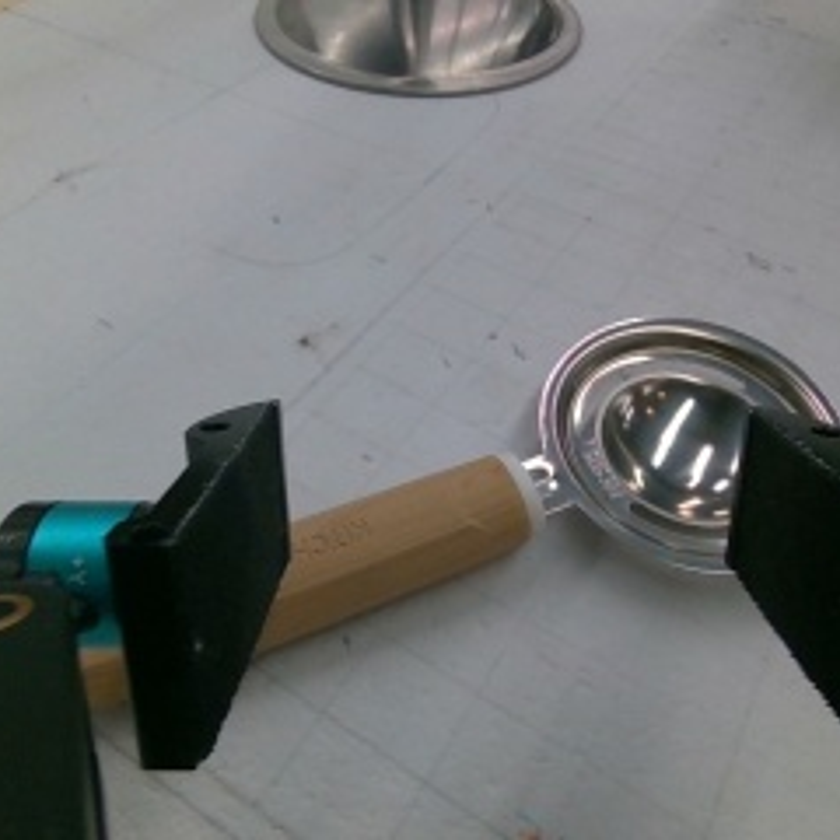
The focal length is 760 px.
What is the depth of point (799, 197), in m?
0.269
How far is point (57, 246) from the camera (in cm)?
23.2
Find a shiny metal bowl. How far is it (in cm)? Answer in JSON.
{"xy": [414, 47], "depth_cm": 31.9}
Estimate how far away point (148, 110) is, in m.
0.287
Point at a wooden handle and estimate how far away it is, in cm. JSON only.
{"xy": [383, 547], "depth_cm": 15.0}
